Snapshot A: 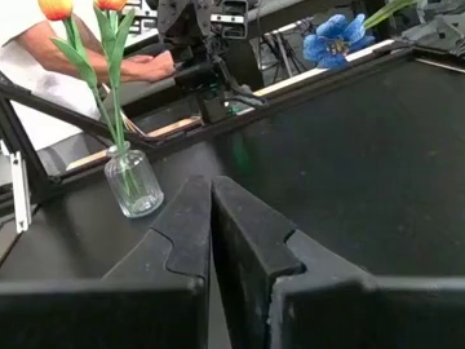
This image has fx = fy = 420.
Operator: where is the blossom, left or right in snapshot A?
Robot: right
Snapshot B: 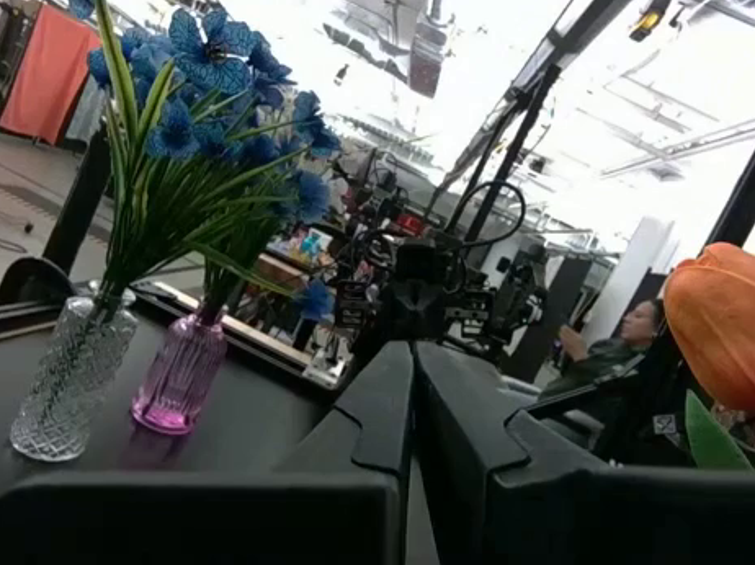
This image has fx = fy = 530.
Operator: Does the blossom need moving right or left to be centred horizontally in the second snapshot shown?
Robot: right
